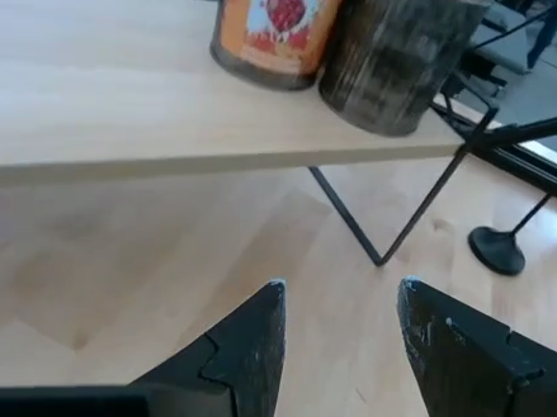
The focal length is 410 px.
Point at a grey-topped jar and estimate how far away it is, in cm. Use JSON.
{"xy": [409, 28], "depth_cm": 22.1}
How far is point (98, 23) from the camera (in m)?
0.251
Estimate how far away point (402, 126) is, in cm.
26.6
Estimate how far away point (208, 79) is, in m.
0.248
